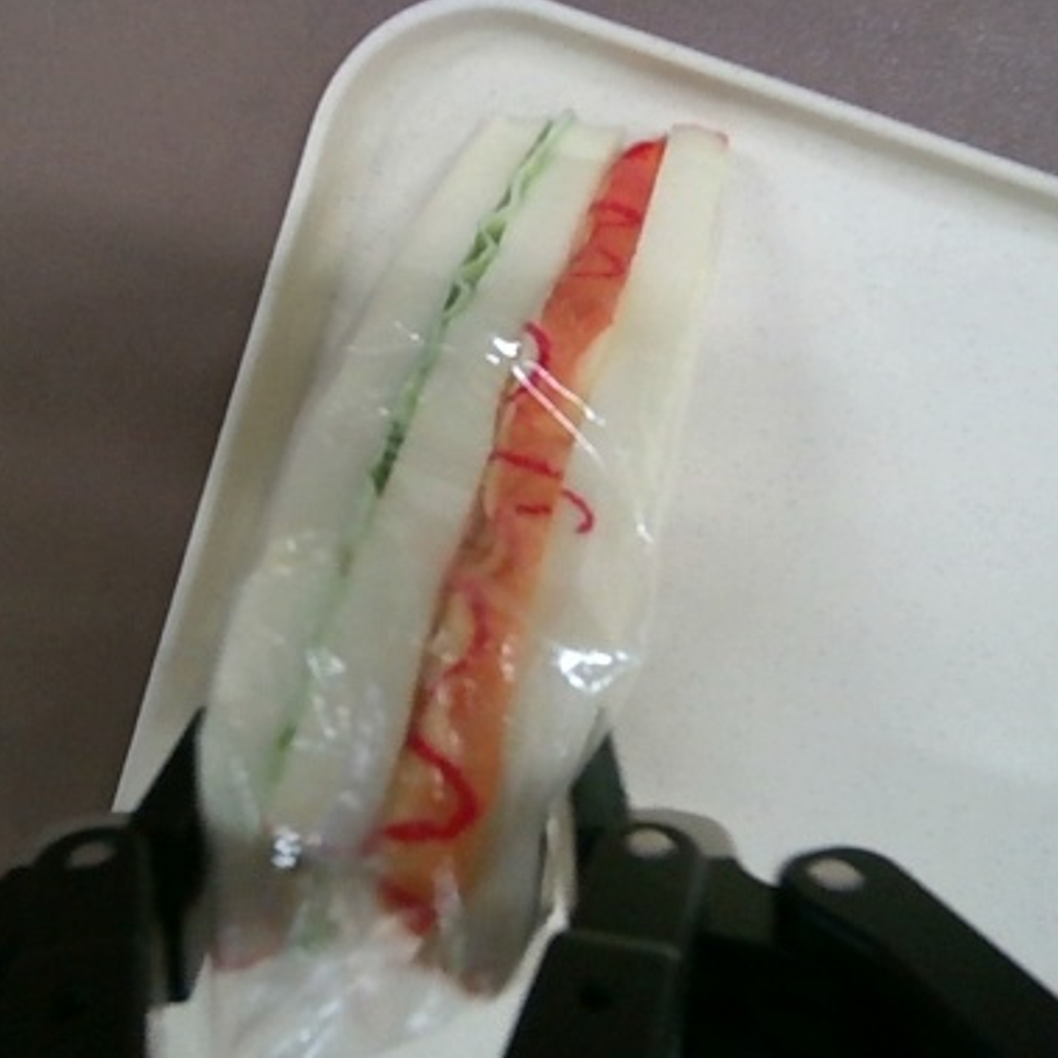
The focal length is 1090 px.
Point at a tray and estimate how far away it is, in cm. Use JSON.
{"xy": [1037, 604], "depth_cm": 20.9}
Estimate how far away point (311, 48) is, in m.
0.212
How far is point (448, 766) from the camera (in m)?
0.127
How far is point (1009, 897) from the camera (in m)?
0.217
